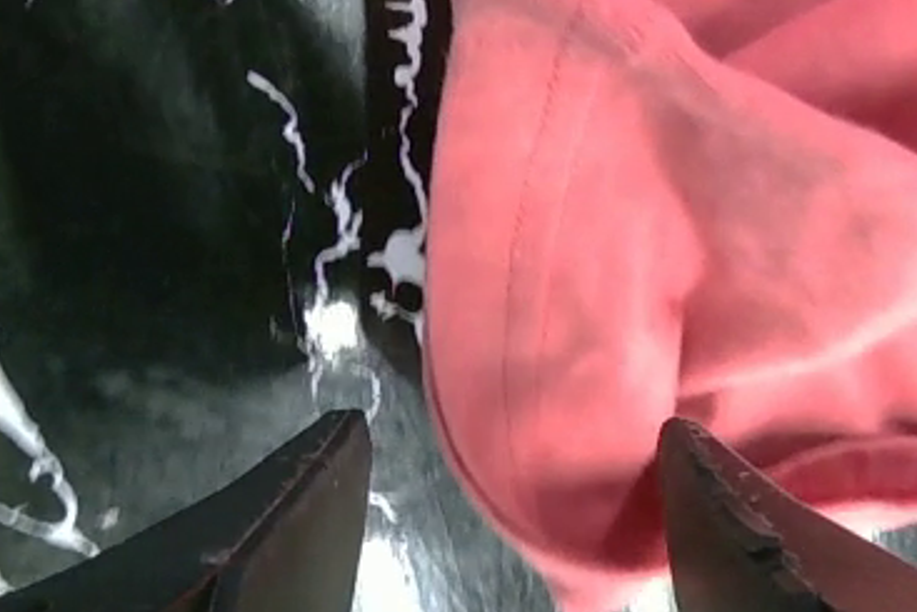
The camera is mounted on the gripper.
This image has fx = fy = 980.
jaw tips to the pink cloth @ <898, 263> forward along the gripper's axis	1.2 inches
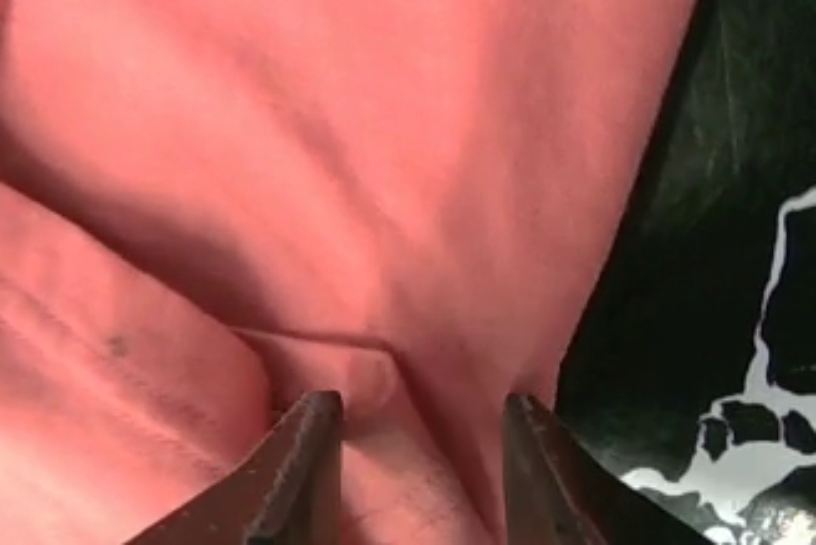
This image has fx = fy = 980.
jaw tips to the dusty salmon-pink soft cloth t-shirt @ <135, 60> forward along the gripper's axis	2.0 inches
